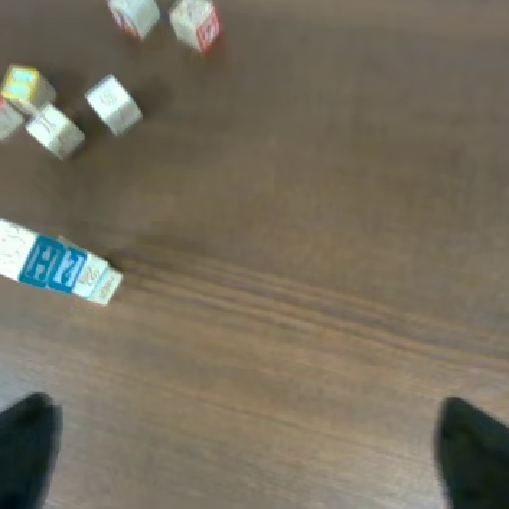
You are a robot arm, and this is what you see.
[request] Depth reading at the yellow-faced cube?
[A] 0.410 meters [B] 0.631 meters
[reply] [A] 0.410 meters
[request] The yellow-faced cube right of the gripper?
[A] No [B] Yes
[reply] [A] No
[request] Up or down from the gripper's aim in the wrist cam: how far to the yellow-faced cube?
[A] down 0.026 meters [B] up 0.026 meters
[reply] [B] up 0.026 meters
